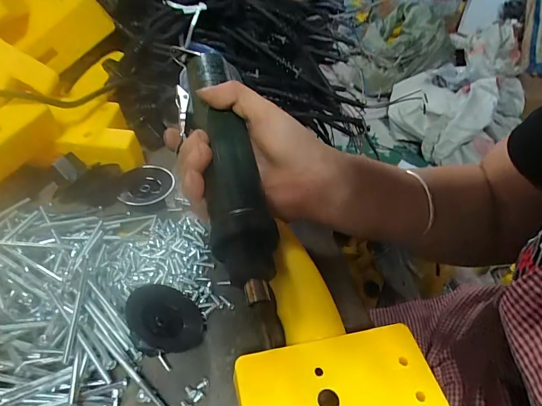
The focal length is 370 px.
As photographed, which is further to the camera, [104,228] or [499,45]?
[499,45]

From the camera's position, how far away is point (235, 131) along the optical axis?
26.6cm

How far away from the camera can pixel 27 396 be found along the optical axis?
19.5 cm

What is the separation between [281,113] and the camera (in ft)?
0.902

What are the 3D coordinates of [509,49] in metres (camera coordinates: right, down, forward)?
(1.310, -0.843, 2.060)

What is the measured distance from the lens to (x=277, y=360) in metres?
0.191

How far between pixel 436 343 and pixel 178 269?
28.5 centimetres

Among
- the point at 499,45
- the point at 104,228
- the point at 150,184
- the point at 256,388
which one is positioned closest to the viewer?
the point at 256,388

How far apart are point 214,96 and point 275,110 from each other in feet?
0.149

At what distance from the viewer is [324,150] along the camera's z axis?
0.275m

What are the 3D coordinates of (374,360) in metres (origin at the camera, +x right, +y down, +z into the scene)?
(0.054, 0.082, 0.195)

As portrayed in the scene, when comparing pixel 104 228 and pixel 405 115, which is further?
pixel 405 115

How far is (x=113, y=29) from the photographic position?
15.51 inches

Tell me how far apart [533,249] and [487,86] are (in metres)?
1.655

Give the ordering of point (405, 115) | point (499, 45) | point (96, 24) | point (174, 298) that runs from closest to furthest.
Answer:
point (174, 298) → point (96, 24) → point (405, 115) → point (499, 45)

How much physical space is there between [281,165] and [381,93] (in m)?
2.096

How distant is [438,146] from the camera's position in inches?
64.20

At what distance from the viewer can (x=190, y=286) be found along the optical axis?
26.4 centimetres

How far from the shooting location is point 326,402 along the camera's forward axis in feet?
0.587

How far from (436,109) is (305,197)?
63.17 inches

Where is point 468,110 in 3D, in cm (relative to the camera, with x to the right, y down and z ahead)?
(81.9, -38.5, 155.4)

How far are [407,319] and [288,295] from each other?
0.927 ft

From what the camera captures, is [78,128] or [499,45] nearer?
[78,128]
